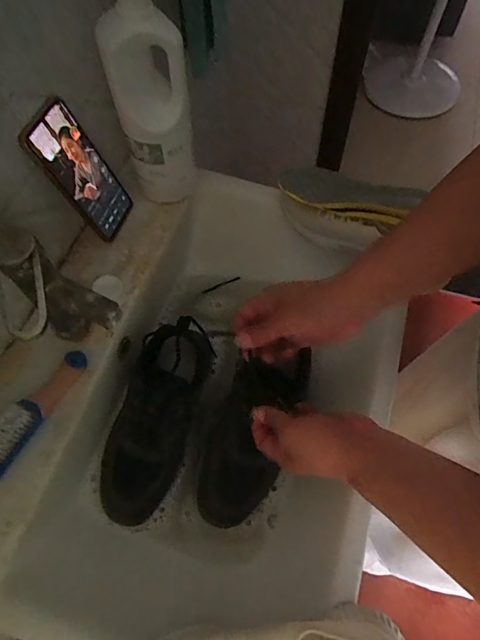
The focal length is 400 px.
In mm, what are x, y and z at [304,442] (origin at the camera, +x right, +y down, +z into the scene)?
(57, 109, 353)

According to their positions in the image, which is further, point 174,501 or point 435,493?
point 174,501

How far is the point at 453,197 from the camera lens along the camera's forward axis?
1.095 ft

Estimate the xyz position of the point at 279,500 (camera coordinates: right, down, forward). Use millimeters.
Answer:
(50, 229, 505)

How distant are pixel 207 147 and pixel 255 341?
817mm

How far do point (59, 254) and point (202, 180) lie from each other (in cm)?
22.4

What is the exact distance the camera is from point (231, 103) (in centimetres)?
94.6

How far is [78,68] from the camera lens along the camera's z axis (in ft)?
1.689

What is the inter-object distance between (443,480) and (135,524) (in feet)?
1.197

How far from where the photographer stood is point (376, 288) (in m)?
0.371

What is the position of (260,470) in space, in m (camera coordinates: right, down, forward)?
(0.025, 0.181, 0.480)

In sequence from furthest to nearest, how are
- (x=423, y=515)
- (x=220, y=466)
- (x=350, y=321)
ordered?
(x=220, y=466) → (x=350, y=321) → (x=423, y=515)

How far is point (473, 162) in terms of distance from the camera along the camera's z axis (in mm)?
330

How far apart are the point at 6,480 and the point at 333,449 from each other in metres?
0.345

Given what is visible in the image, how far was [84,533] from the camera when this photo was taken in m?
0.486

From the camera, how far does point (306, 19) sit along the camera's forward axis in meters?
0.810

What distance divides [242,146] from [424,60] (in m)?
1.349

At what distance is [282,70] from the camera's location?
89.9 centimetres

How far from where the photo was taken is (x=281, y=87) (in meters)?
0.957

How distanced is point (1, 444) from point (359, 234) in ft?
1.564

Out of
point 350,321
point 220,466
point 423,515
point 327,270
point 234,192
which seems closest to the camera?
point 423,515

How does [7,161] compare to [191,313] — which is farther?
[191,313]
